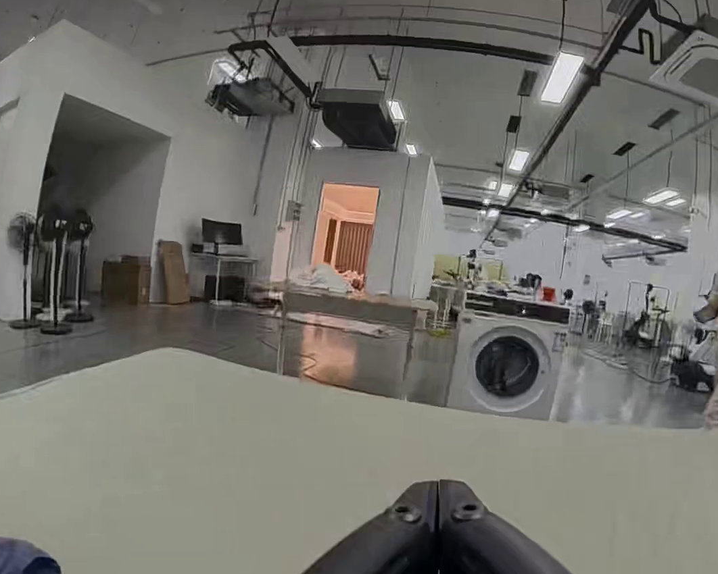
Say the depth of point (179, 283).
1. 2.31 m
2. 3.49 m
3. 7.95 m
4. 5.26 m
Answer: 4. 5.26 m
please estimate depth for point (266, 442)
1. 1.38 m
2. 0.64 m
Answer: 2. 0.64 m
please estimate depth for point (531, 63)
1. 3.93 m
2. 2.62 m
3. 5.90 m
4. 1.74 m
Answer: 3. 5.90 m
Looking at this photo, what's the depth of point (312, 454)?
1. 1.16 m
2. 0.61 m
Answer: 2. 0.61 m
Give the depth of point (174, 163) relative to the camera.
1. 10.54 m
2. 5.04 m
Answer: 2. 5.04 m
I want to know how far point (179, 115) is from the camera.
1. 1.04 m
2. 2.25 m
3. 0.48 m
4. 4.89 m
Answer: 4. 4.89 m
What is the distance between point (174, 163) and point (312, 454), measured point to point?
1. 5.54 m
2. 7.94 m
Answer: 1. 5.54 m
